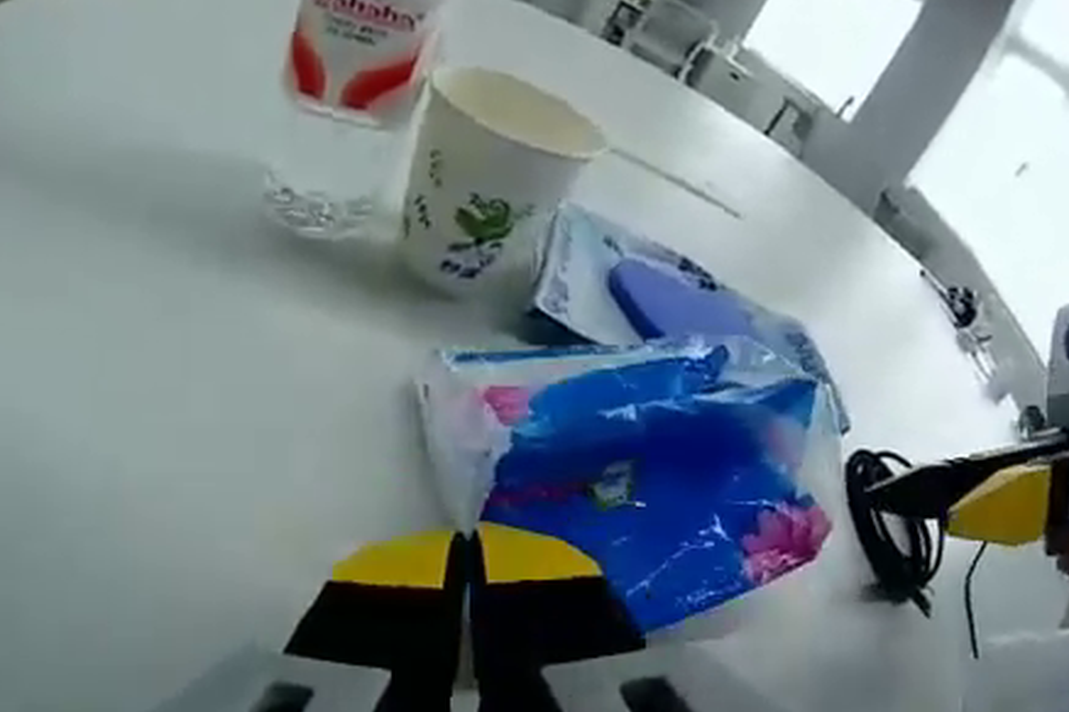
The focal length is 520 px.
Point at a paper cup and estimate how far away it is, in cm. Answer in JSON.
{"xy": [502, 152], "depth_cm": 16.7}
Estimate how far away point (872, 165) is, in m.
1.230
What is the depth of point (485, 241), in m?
0.197
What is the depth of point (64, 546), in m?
0.095
